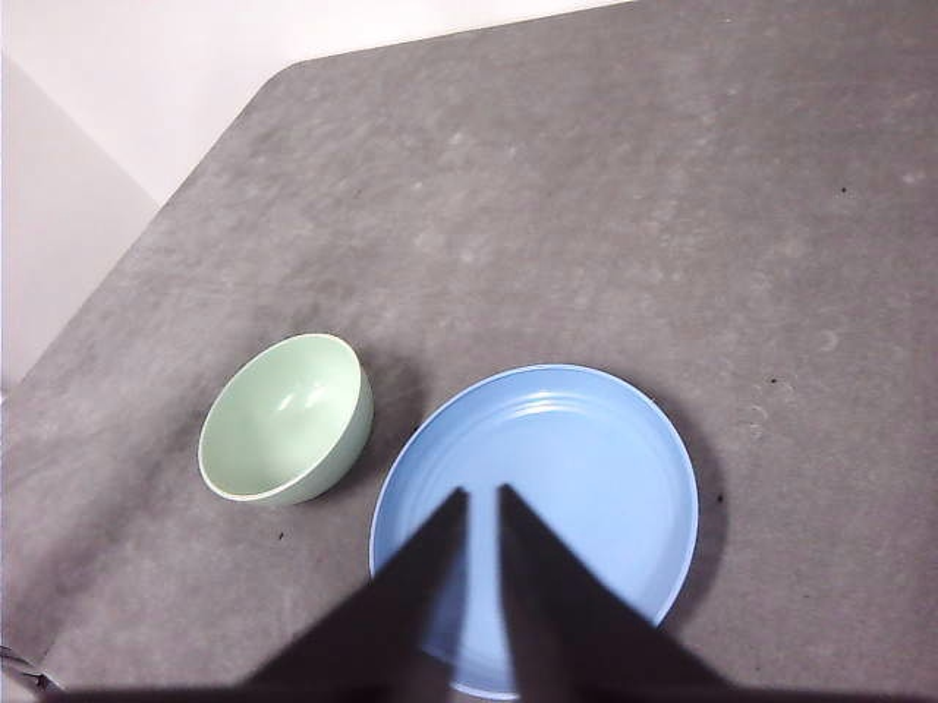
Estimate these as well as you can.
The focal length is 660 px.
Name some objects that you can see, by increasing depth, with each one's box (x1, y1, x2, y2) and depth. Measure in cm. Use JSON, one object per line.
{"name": "blue plate", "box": [369, 365, 698, 699], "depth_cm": 40.9}
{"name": "light green bowl", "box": [198, 334, 374, 504], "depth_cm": 53.4}

